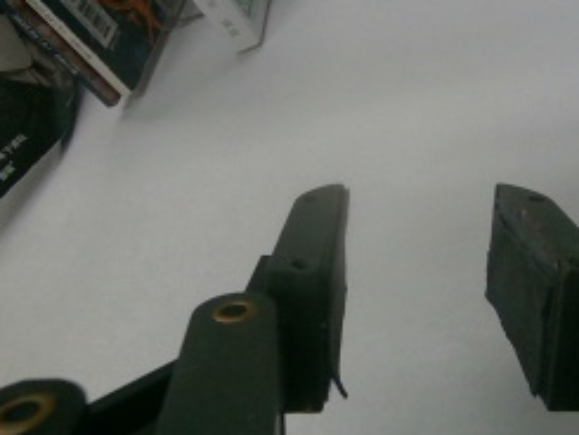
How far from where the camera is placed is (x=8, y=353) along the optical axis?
0.849 ft

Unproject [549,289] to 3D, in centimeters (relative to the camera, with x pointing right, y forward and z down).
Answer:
(3.7, 6.9, 1.0)

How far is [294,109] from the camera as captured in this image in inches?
9.15

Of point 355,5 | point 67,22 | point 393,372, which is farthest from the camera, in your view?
point 67,22

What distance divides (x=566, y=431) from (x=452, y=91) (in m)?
0.12

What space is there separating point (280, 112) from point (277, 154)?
2.5 centimetres

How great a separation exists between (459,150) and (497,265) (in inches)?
3.57

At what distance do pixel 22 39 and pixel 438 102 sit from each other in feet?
0.78

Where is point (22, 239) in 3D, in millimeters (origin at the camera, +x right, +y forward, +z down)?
(-142, 305, 11)

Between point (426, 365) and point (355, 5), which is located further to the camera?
point (355, 5)

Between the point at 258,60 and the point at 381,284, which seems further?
the point at 258,60

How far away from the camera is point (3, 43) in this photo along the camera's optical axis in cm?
29.8

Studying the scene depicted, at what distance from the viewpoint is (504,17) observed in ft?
0.62

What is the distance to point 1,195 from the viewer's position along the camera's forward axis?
0.32m

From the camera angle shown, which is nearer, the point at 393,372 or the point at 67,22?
the point at 393,372

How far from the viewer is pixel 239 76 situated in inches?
10.65

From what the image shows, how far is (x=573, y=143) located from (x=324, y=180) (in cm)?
9.2

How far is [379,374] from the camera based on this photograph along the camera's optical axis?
152mm

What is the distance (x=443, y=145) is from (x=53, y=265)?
20.1 cm

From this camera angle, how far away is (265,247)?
202 mm

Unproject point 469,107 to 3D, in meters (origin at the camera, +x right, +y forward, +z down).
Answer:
(0.066, 0.179, -0.040)

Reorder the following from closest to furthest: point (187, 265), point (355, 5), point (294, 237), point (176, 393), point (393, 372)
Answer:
1. point (176, 393)
2. point (294, 237)
3. point (393, 372)
4. point (187, 265)
5. point (355, 5)

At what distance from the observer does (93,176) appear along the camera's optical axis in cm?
30.0
